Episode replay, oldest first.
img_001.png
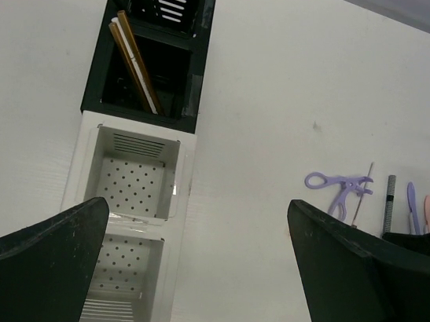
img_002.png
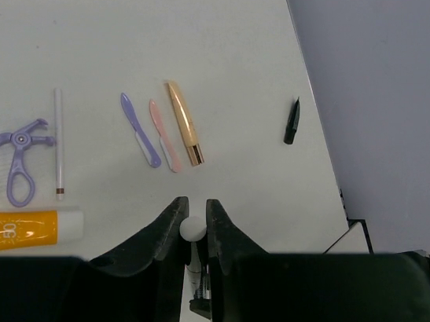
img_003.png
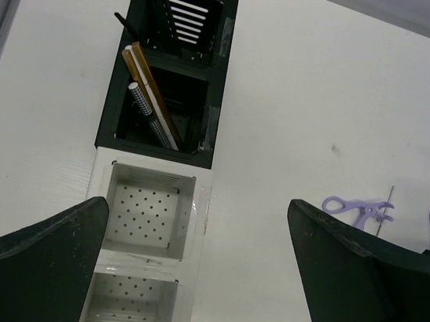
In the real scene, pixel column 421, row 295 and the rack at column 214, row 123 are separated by 247 mm, point to point.
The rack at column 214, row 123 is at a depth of 293 mm.
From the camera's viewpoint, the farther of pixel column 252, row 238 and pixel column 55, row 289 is pixel column 252, row 238.
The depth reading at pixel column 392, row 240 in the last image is 467 mm.
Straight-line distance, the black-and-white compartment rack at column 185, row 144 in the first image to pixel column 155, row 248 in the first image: 109 mm.
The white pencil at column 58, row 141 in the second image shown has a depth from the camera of 336 mm.
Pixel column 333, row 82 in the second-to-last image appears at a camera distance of 689 mm.
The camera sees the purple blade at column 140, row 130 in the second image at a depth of 400 mm.
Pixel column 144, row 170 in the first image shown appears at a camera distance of 377 mm.
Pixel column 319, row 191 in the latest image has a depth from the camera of 452 mm.
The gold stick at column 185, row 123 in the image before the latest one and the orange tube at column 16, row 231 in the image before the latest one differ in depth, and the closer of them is the orange tube.
